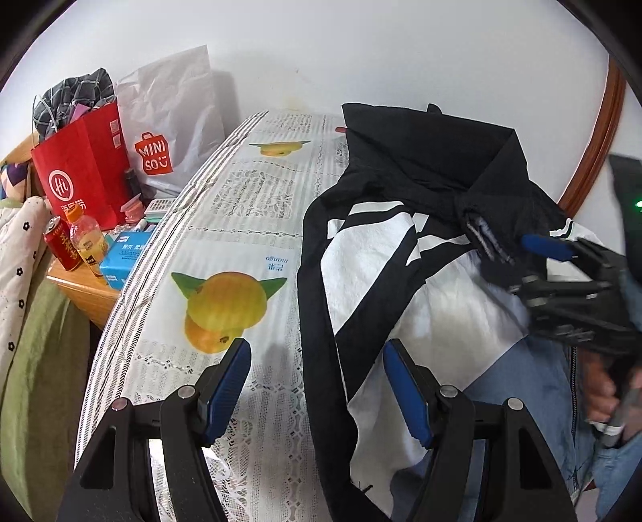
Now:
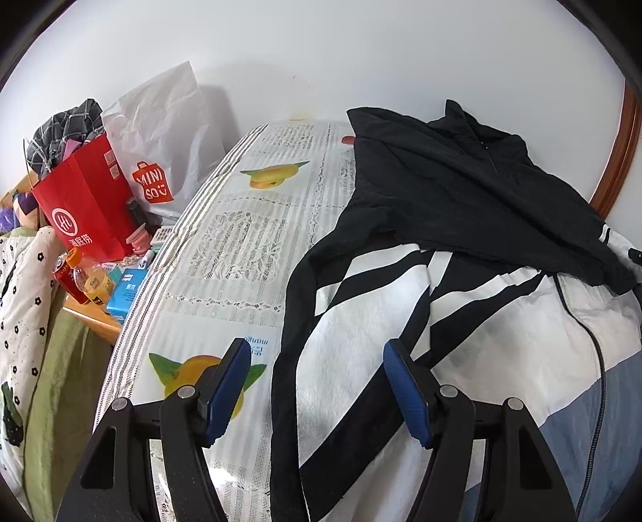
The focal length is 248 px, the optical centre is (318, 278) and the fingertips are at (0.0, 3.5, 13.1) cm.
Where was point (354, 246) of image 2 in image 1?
[354, 195]
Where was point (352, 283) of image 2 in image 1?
[354, 218]
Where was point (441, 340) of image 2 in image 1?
[426, 262]
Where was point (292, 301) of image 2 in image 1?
[308, 228]
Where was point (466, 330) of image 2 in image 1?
[443, 261]
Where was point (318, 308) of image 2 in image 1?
[330, 234]
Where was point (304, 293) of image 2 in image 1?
[318, 223]
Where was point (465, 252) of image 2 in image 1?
[438, 216]
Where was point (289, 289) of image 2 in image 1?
[306, 220]
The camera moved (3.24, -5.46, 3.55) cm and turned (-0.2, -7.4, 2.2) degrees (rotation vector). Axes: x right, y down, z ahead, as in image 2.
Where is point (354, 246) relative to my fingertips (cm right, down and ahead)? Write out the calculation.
Same point in image 1: (354, 195)
Lens distortion: too large to triangulate
Estimated depth ≈ 17.3 cm
Right of the camera = (x - centre x) · depth / focal length = (354 - 318) · 17.3 / 248 = 2.5 cm
Down from the camera = (y - centre y) · depth / focal length = (246 - 278) · 17.3 / 248 = -2.2 cm
Offset = (right, down, depth) - fingertips = (2.5, -2.2, 17.3) - (0.0, 3.5, 13.1) = (2.5, -5.7, 4.2) cm
Would closing now pinch that exact spot? no
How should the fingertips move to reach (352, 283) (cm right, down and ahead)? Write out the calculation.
Same point in image 1: (354, 218)
Lens distortion: small
Without the rotation = (354, 218) rotated by (0.2, 7.4, -2.2) degrees = (385, 213)
Disparity in y = 213 - 283 = -70 px
Pixels from centre = 213 - 278 = -65 px
Depth = (focal length · move down - pixels from centre · move ahead) / disparity = (248 · (-5.46) - (-65) · 3.55) / (-70) = (-1354.08 - (-230.75)) / (-70) = -1123.33 / (-70) = 16.0 cm
Right of the camera = (x - centre x) · depth / focal length = (352 - 318) · 16.0 / 248 = 2.2 cm
Down from the camera = (y - centre y) · depth / focal length = (283 - 278) · 16.0 / 248 = 0.3 cm
Offset = (right, down, depth) - fingertips = (2.2, 0.3, 16.0) - (0.0, 3.5, 13.1) = (2.2, -3.2, 2.9) cm
Would closing now pinch that exact spot? no
